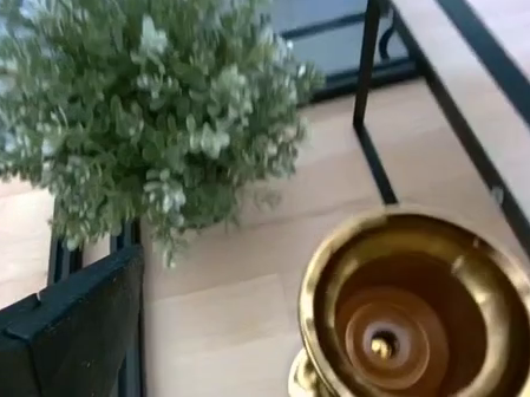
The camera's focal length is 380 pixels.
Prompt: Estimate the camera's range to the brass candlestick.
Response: ~71 millimetres.

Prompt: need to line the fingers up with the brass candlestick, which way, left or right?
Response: Right.

